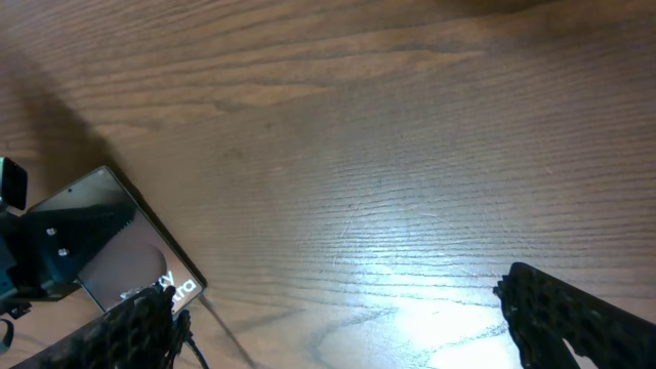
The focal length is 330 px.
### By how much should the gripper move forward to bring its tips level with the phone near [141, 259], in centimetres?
about 18.4 centimetres

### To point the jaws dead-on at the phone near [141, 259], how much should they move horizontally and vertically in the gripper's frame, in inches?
6.9 inches to the left, 5.0 inches down

